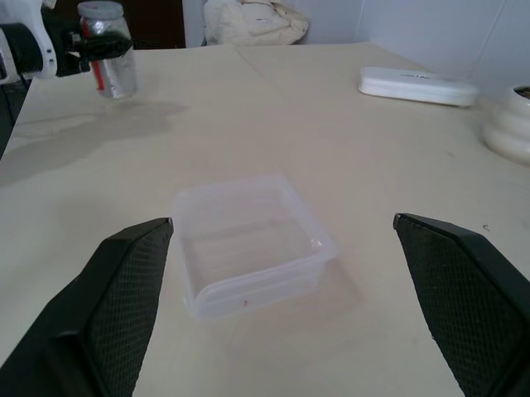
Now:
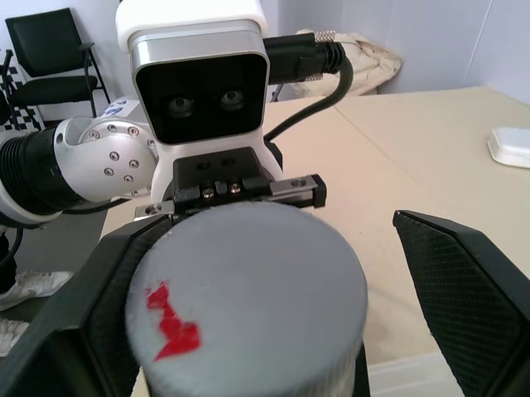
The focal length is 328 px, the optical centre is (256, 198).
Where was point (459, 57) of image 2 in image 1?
[351, 17]
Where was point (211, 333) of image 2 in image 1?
moved
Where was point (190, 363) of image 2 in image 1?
moved
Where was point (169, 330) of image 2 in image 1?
moved
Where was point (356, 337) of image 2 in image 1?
moved
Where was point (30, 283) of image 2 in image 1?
out of view
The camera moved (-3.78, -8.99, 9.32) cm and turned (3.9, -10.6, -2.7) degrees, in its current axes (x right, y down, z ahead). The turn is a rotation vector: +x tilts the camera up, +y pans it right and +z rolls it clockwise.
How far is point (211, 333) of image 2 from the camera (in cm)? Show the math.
Same point in image 1: it moved, so can't triangulate
Estimated depth ~ 6.1 cm
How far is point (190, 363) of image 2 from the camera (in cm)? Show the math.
Same point in image 1: it moved, so can't triangulate
Estimated depth ~ 5.8 cm
